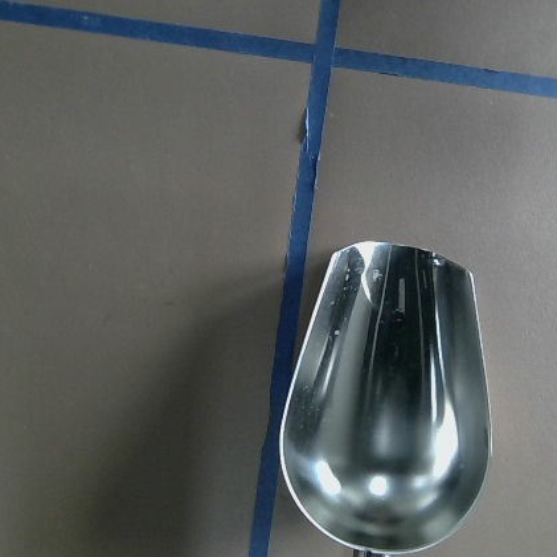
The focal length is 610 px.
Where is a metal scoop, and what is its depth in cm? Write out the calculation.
Position in the image: (389, 422)
Edges: (281, 438), (490, 438)
Size in pixels = 490 - 281 = 209 px
Actual size: about 10.2 cm
Depth = focal length * actual size / size in pixels = 610 * 10.2 / 209 = 29.8 cm
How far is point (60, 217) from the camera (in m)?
0.312
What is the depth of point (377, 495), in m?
0.292
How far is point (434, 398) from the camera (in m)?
0.297
